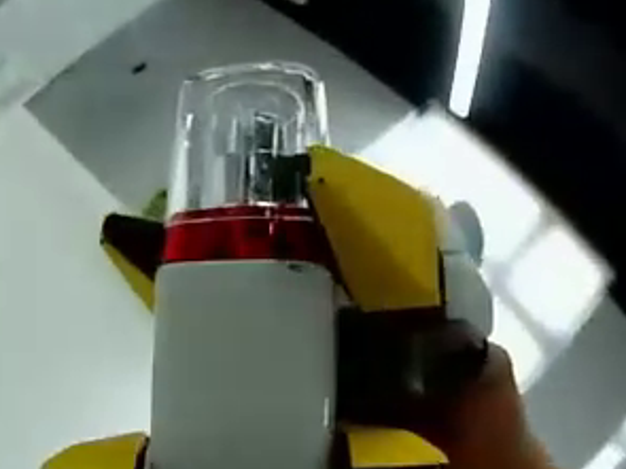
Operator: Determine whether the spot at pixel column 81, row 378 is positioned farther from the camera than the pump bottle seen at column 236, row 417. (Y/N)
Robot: Y.
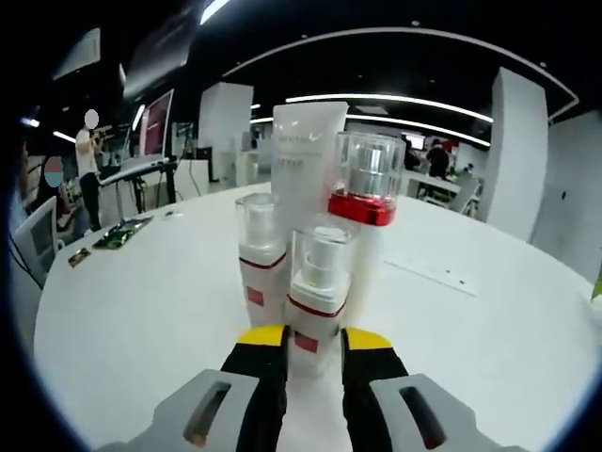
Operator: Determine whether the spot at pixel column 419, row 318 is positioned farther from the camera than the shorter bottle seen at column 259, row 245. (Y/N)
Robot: Y.
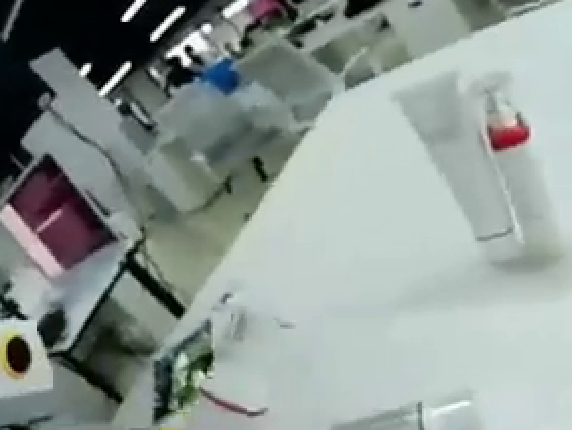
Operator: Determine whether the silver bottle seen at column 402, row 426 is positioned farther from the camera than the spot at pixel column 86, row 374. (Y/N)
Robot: N.
